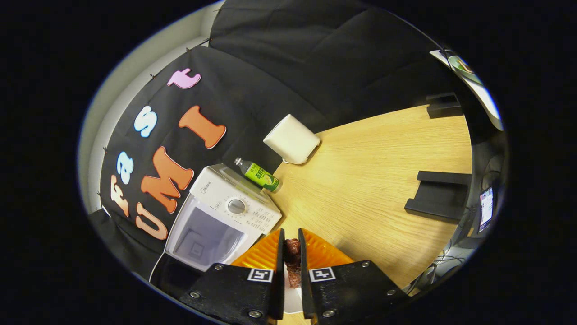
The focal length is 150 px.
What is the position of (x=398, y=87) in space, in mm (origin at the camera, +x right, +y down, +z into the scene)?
(458, -373, 386)

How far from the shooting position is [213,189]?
0.284 meters

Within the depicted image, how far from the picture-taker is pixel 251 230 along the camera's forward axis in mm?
344

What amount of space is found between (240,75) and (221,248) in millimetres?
1016

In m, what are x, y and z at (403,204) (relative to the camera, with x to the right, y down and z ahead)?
(0.144, 0.055, 0.135)

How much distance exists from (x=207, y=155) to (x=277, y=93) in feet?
1.867

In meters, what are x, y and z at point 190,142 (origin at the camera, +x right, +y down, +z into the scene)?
(-0.536, -0.141, 0.636)

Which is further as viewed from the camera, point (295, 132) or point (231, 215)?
point (295, 132)

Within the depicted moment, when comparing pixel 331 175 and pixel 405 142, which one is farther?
pixel 331 175

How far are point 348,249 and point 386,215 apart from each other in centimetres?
7.4

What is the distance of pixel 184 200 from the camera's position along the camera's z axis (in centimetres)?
63.3

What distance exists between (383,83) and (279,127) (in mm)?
505

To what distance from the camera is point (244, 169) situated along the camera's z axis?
0.481 metres

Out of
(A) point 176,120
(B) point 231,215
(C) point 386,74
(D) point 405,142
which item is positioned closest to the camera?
(D) point 405,142

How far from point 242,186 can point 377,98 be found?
2.253 feet

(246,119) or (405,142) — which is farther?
(246,119)

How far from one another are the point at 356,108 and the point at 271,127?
48.0 cm

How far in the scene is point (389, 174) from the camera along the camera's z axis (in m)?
0.185

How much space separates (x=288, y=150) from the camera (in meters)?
0.452

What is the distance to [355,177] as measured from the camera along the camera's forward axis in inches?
9.81

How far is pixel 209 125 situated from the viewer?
0.667 meters

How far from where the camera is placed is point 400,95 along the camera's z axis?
40.8 centimetres

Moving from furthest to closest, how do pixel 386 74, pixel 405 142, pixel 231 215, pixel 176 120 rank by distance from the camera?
1. pixel 176 120
2. pixel 386 74
3. pixel 231 215
4. pixel 405 142
